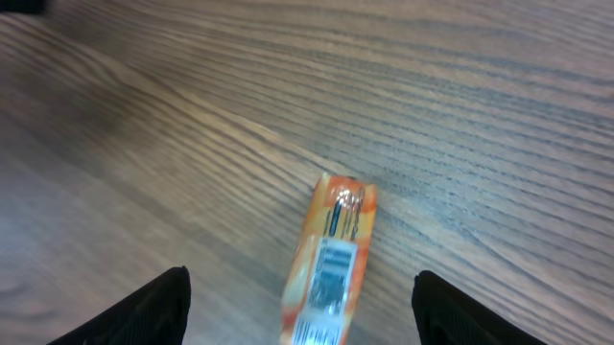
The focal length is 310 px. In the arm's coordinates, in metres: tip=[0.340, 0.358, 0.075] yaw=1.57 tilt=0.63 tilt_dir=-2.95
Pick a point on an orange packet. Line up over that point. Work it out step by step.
Orange packet: pixel (329, 264)
Spot straight below the gripper: (315, 271)
Offset right in the picture ≈ 0.006 m
Offset up in the picture ≈ 0.003 m
Picture right, in the arm's axes = (cos(yaw), sin(yaw)) = (cos(1.57), sin(1.57)) = (0.001, 1.000)
Picture up, in the arm's axes = (-sin(yaw), cos(yaw)) = (-1.000, 0.001)
Move = offset right × picture right + offset up × picture up = 0.006 × (0.001, 1.000) + 0.003 × (-1.000, 0.001) = (-0.003, 0.006) m
Goal = tip + move = (0.340, 0.358) + (-0.003, 0.006) = (0.337, 0.364) m
Length of the move = √((-0.003)² + 0.006²) = 0.007 m
Lined up before moving (within 0.02 m)? 0.007 < 0.02, so yes
